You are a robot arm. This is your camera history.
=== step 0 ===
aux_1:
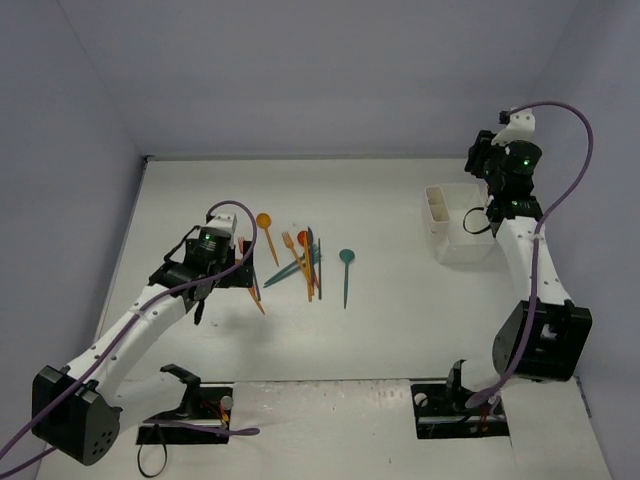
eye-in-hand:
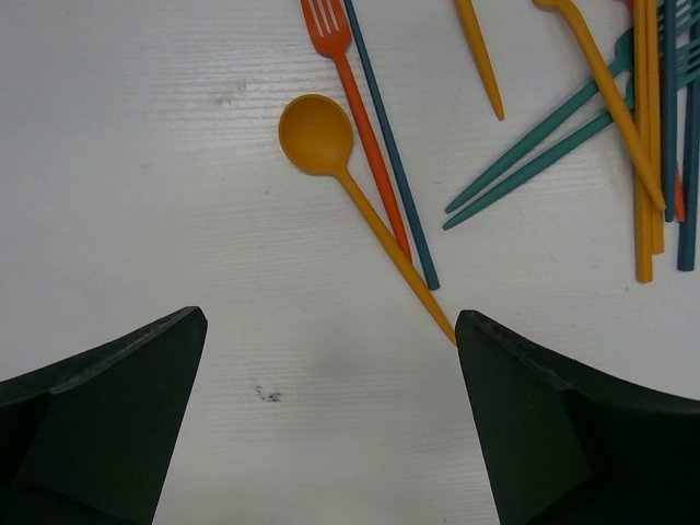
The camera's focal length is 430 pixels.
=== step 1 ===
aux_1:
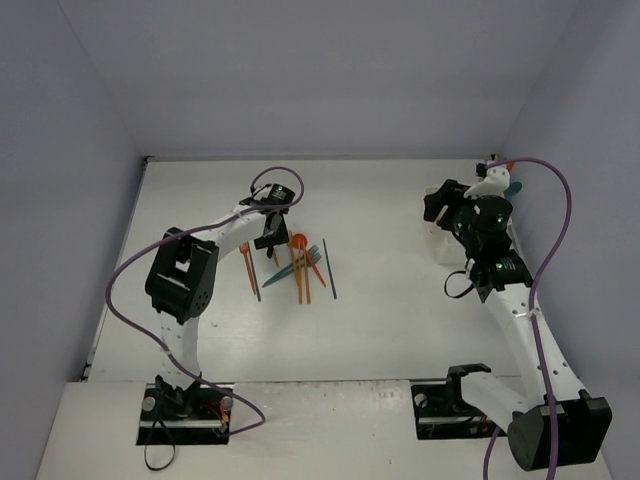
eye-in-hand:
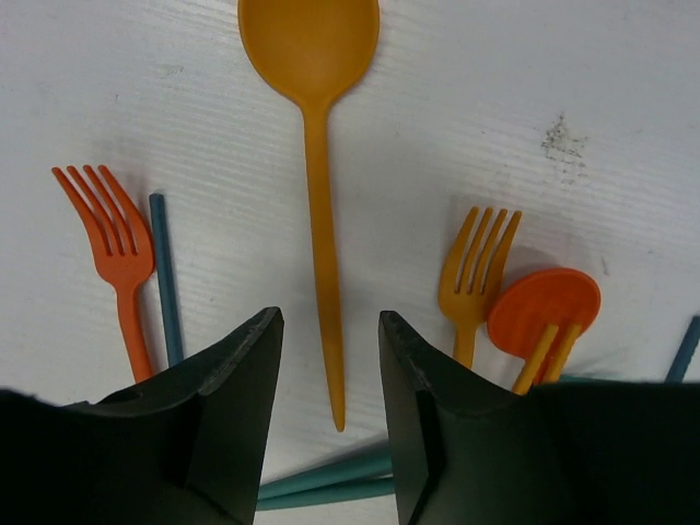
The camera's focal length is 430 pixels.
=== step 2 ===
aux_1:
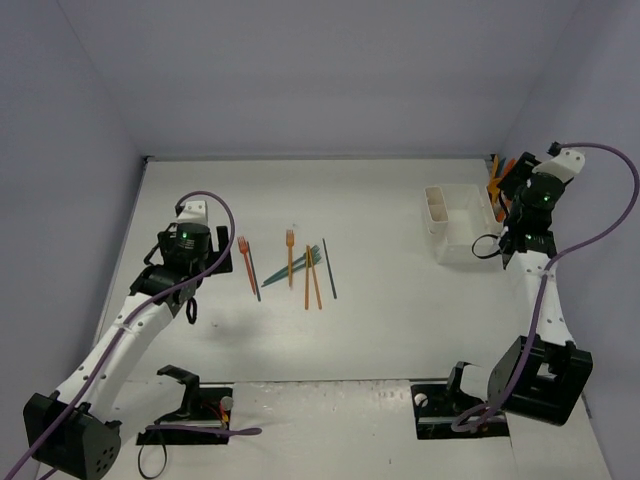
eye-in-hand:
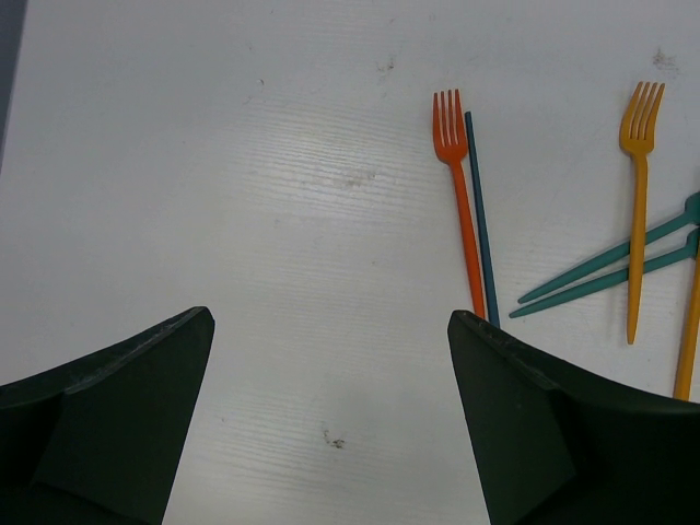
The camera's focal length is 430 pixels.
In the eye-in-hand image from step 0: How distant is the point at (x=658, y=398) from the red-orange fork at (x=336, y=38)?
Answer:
23.5 cm
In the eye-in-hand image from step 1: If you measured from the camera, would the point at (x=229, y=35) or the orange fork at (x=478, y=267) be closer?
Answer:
the point at (x=229, y=35)
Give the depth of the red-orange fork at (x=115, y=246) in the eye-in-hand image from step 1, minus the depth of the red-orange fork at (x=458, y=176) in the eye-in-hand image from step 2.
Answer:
-14.4 cm
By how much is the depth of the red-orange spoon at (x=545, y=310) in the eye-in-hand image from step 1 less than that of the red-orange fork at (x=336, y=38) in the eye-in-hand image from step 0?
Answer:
8.8 cm
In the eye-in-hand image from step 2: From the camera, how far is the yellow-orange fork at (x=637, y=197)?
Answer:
29.0 cm
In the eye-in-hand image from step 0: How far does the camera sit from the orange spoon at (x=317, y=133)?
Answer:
24.2 cm
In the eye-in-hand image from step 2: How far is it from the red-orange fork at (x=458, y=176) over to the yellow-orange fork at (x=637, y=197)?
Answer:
12.2 cm
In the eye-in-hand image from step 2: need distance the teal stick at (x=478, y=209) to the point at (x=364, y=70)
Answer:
13.1 cm
